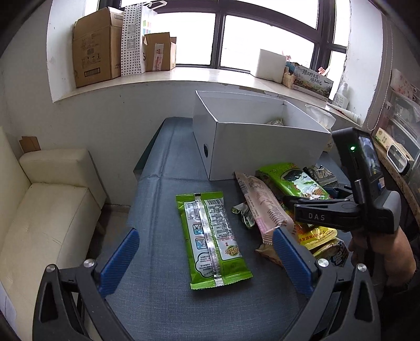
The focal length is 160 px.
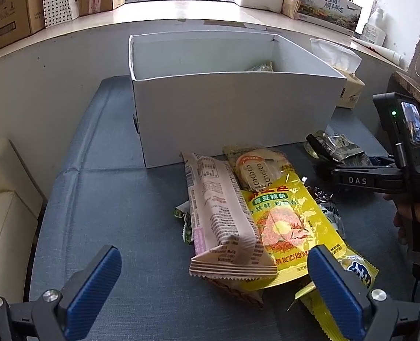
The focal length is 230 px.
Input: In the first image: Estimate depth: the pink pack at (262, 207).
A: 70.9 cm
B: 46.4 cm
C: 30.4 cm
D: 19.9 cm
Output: D
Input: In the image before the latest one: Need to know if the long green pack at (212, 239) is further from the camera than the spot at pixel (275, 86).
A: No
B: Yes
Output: A
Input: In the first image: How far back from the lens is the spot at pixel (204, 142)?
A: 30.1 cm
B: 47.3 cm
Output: A
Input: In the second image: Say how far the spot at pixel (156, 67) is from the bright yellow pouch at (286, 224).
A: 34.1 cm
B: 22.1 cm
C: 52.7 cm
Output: A
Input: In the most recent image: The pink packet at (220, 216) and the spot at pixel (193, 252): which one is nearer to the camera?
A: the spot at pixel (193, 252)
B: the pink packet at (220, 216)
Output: B
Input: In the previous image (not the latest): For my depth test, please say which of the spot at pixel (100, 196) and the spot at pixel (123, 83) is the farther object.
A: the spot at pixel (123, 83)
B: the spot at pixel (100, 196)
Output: B
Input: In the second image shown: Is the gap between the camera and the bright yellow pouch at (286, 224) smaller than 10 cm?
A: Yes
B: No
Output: B
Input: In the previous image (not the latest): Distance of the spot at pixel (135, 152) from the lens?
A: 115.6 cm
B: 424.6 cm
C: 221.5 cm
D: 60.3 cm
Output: D
